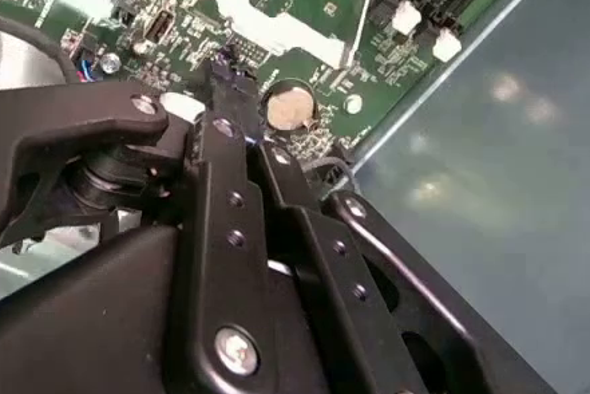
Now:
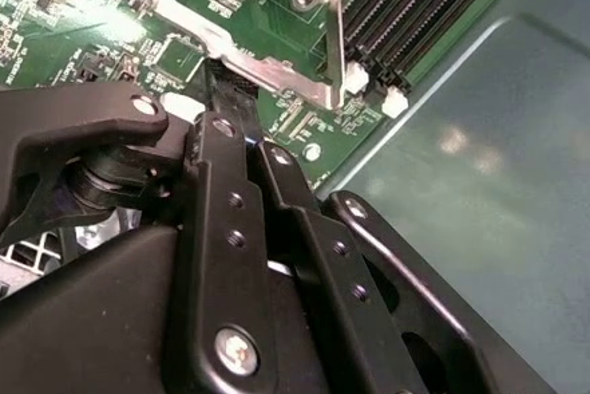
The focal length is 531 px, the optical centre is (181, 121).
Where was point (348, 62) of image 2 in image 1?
[399, 0]
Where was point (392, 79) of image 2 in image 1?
[444, 20]
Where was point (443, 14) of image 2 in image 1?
out of view
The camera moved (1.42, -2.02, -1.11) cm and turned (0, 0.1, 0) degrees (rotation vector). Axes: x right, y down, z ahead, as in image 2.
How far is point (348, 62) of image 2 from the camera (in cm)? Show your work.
Same point in image 1: (399, 0)
Lens distortion: small
Without the rotation = (399, 0) rotated by (0, -0.1, 0) degrees = (398, 0)
Shift in y = 0 − 62 = -62 px
Pixels from centre = 0 − 121 = -121 px
Depth = (focal length × move down − pixels from centre × move ahead) / shift = (531 × (-2.02) − (-121) × (-1.11)) / (-62) = (-1072.62 − 134.31) / (-62) = -1206.93 / (-62) = 19.5 cm
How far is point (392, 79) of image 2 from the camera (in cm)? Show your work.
Same point in image 1: (444, 20)
Lens distortion: small
Without the rotation = (444, 20) rotated by (0, -0.1, 0) degrees = (443, 20)
Shift in y = 20 − 79 = -59 px
Pixels from centre = 20 − 121 = -101 px
Depth = (focal length × move down − pixels from centre × move ahead) / shift = (531 × (-2.02) − (-101) × (-1.11)) / (-59) = (-1072.62 − 112.11) / (-59) = -1184.73 / (-59) = 20.1 cm
